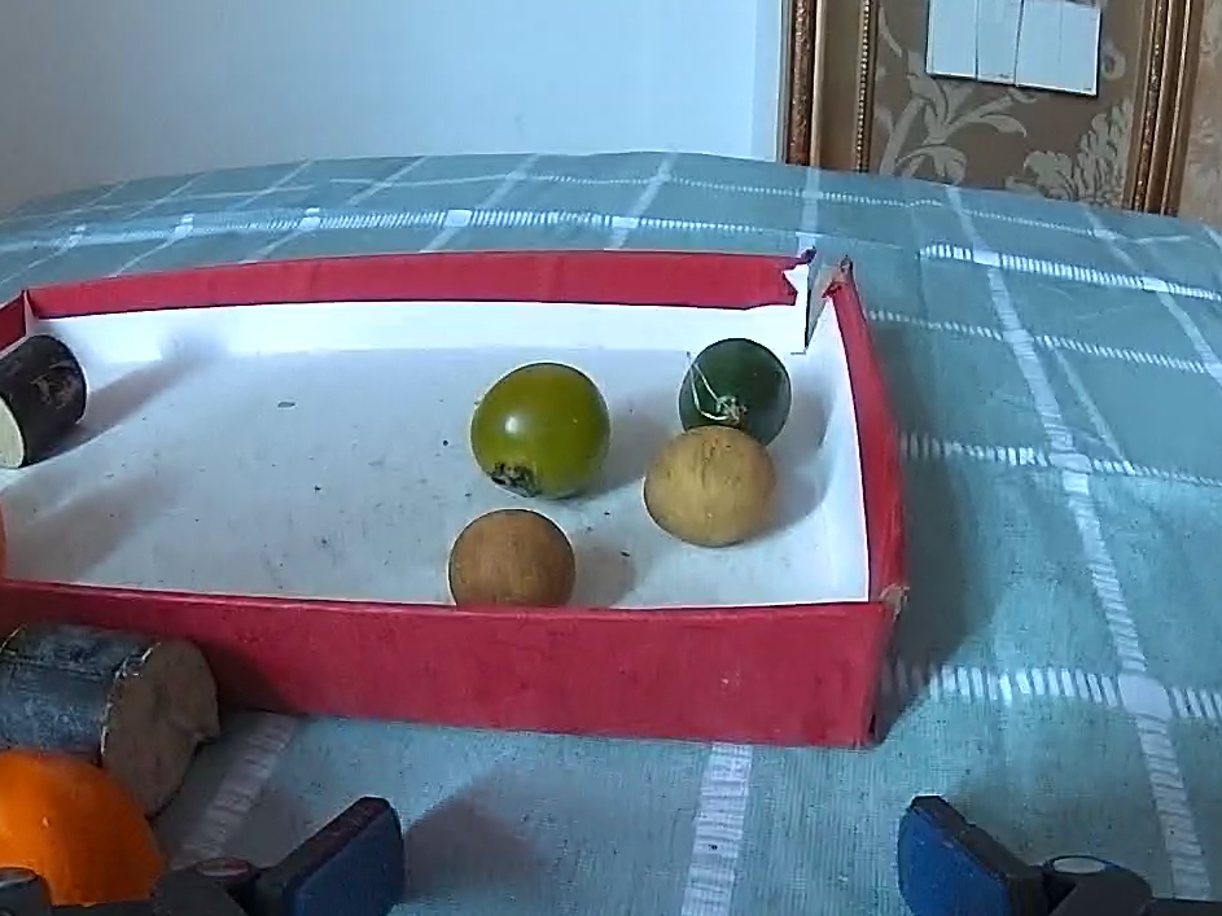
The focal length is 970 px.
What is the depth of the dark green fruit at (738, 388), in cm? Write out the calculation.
True span ≈ 2.8 cm
Endpoints: (685, 378), (790, 398)
Span in pixels = √((790 − 685)² + (398 − 378)²) = 107 px
Depth = focal length × true span ÷ span in pixels = 970 × 2.8 ÷ 107 = 25.4 cm
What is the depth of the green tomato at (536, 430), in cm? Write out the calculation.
True span ≈ 3.5 cm
Endpoints: (471, 430), (609, 430)
Span in pixels = 609 − 471 = 138 px
Depth = focal length × true span ÷ span in pixels = 970 × 3.5 ÷ 138 = 24.6 cm
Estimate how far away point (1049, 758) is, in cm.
17.8
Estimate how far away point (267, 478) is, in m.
0.259
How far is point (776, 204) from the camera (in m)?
0.505
